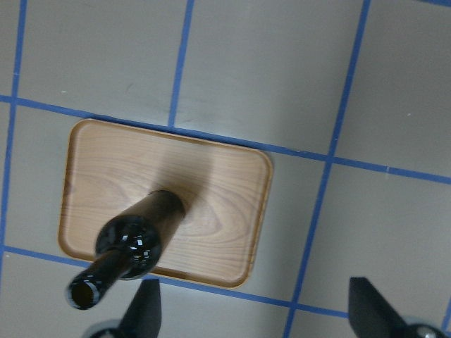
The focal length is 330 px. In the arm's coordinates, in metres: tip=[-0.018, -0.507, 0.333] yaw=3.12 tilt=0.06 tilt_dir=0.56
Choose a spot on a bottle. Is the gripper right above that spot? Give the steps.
Bottle: pixel (132, 242)
Spot straight below the gripper: (246, 177)
Error right in the image ≈ -0.118 m
Error up in the image ≈ -0.039 m
Image right, in the arm's axes = (cos(yaw), sin(yaw)) = (cos(3.12), sin(3.12)) = (-1.000, 0.022)
Image up, in the arm's axes = (-sin(yaw), cos(yaw)) = (-0.022, -1.000)
Move = error right · image right + error up · image up = -0.118 · (-1.000, 0.022) + (-0.039) · (-0.022, -1.000) = (0.119, 0.036) m
Goal = tip + move = (-0.018, -0.507) + (0.119, 0.036) = (0.101, -0.471) m
Distance to move = √(0.119² + 0.036²) = 0.124 m
Lined up (within 0.02 m)? 0.124 ≥ 0.02, so no
